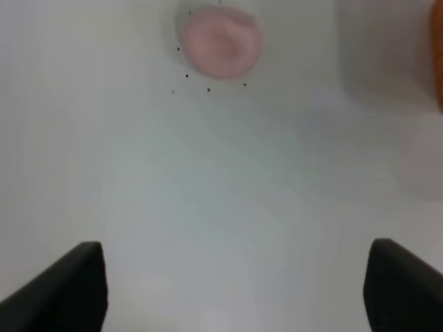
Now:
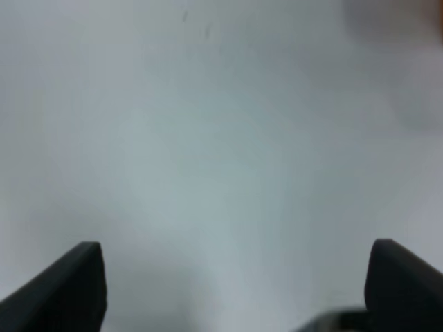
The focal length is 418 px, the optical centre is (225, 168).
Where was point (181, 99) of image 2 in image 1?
[184, 149]
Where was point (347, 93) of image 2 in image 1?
[351, 147]
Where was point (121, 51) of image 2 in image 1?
[128, 101]
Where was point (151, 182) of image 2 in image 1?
[150, 232]
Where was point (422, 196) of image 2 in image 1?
[431, 255]
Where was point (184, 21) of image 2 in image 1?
[191, 75]
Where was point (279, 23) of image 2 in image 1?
[283, 80]
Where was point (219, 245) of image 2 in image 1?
[220, 304]
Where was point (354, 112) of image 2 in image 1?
[357, 166]
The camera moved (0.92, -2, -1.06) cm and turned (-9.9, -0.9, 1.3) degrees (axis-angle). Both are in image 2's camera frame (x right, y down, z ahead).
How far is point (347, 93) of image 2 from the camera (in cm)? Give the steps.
In image 1: (351, 147)
Lens distortion: small
Without the rotation = (351, 147) rotated by (9.9, 0.9, -1.3) degrees = (360, 70)
Parallax in y = 70 − 93 = -23 px
Pixels from centre = 70 − 168 = -98 px
Depth = (focal length × move down − pixels from centre × move ahead) / parallax = (418 × (-2) − (-98) × (-1.06)) / (-23) = (-836 − 103.88) / (-23) = -939.88 / (-23) = 40.9 cm
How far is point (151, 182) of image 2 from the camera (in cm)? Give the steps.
In image 1: (150, 232)
Lens distortion: small
Without the rotation = (150, 232) rotated by (9.9, 0.9, -1.3) degrees = (158, 161)
Parallax in y = 161 − 182 = -21 px
Pixels from centre = 161 − 168 = -7 px
Depth = (focal length × move down − pixels from centre × move ahead) / parallax = (418 × (-2) − (-7) × (-1.06)) / (-21) = (-836 − 7.42) / (-21) = -843.42 / (-21) = 40.2 cm
